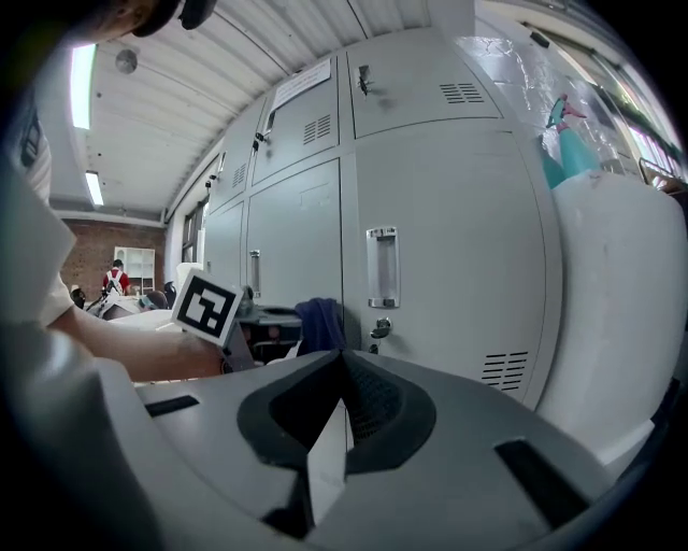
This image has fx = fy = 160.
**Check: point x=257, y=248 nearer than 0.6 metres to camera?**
yes

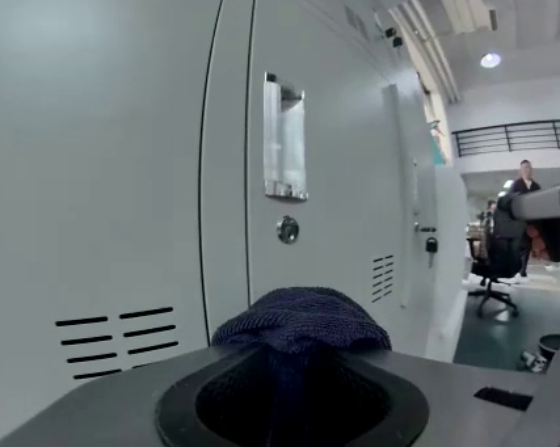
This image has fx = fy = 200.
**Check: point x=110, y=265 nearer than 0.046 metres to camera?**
no

